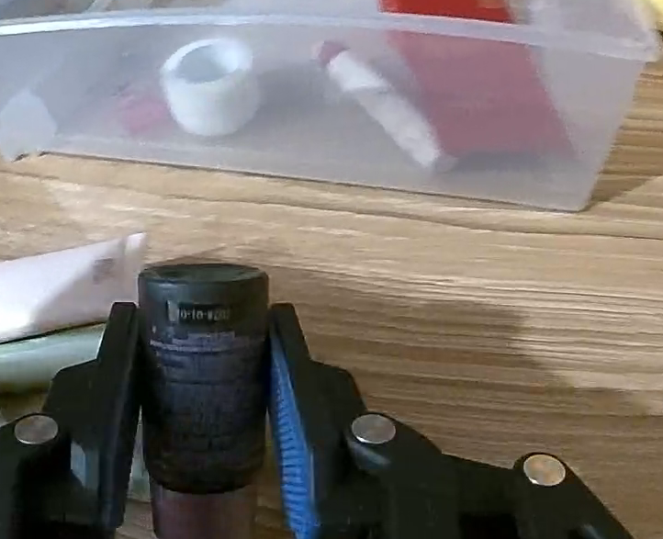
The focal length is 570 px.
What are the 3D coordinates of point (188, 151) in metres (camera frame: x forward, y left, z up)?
(0.211, 0.055, 0.045)

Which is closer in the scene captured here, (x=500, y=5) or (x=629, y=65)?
(x=629, y=65)

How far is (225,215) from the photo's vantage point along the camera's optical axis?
0.206 m

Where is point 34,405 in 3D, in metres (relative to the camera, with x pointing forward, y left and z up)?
(0.159, 0.091, -0.046)

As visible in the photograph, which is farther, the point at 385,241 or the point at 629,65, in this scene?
the point at 385,241

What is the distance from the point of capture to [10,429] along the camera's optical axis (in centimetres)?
7.3

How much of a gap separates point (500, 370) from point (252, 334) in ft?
0.303

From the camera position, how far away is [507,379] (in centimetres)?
16.4

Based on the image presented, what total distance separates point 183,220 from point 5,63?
0.093m

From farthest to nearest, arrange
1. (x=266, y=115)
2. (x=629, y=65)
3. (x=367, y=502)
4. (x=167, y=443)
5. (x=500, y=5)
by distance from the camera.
(x=500, y=5) > (x=266, y=115) > (x=629, y=65) > (x=167, y=443) > (x=367, y=502)

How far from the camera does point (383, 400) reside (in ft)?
0.534

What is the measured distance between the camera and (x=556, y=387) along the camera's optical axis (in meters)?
0.161

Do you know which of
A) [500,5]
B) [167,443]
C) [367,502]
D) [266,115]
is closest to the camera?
[367,502]

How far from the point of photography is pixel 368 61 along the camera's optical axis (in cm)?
15.6

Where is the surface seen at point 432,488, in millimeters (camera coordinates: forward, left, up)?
(74, -15, -31)

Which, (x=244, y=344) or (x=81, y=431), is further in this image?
(x=244, y=344)

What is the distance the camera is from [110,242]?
17.1 centimetres

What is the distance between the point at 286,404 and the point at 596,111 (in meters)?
0.127

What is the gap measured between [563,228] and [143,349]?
0.499ft

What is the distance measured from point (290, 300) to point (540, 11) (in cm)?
21.1

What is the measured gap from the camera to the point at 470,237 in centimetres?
19.4

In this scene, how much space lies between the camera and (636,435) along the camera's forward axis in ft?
0.488

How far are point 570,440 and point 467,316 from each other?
2.05 inches
